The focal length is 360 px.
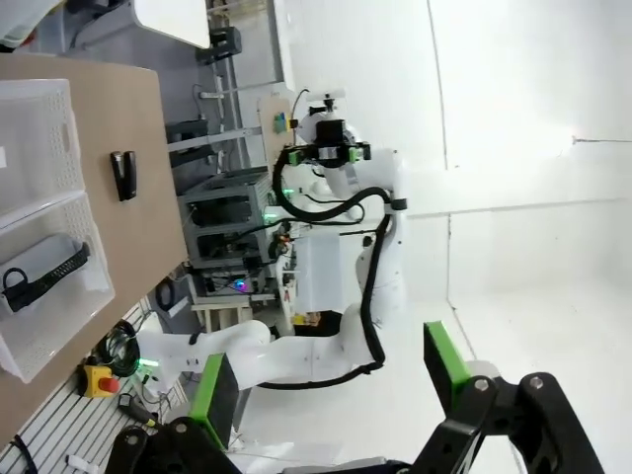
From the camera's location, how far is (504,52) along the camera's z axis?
2937mm

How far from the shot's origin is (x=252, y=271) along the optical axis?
2.64 meters

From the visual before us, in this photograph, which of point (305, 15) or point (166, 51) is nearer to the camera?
point (166, 51)

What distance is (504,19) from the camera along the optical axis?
280.3 centimetres

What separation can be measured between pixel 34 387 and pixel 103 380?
0.22m

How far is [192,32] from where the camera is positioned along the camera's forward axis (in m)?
1.15

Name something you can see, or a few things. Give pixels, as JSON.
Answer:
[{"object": "pouch", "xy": [40, 267]}]

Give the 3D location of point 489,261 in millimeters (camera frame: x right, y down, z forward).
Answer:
(2041, 185, 3729)

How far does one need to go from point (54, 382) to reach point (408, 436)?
2.53 metres

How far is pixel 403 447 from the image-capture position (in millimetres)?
2299

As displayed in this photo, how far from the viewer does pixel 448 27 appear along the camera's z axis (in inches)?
117.06

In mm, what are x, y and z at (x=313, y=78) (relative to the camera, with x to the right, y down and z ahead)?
(38, -1714, 3425)

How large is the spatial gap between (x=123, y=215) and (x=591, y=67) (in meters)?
4.47

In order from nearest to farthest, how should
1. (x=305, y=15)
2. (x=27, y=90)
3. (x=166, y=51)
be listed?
(x=27, y=90) → (x=166, y=51) → (x=305, y=15)

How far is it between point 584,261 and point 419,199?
2303 millimetres

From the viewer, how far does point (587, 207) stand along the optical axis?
327.6cm

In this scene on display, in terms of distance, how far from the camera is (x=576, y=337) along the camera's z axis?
2738 mm

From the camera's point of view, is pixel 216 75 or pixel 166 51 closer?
pixel 166 51
